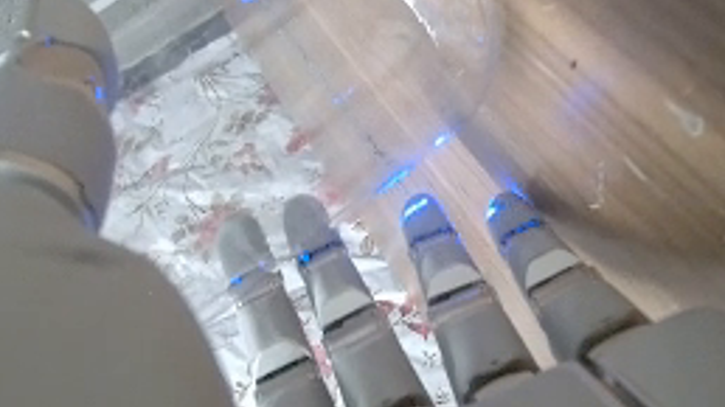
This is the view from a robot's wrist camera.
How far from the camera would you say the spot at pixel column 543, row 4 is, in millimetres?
Approx. 134 mm.
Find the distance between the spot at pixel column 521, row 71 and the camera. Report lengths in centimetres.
Approx. 15.7 cm.
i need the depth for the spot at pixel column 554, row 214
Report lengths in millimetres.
Approx. 182 mm.
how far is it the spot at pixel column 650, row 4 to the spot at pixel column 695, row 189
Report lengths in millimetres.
Approx. 34 mm.
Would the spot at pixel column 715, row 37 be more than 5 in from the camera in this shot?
No.
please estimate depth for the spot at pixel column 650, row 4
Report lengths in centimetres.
Approx. 10.4 cm.
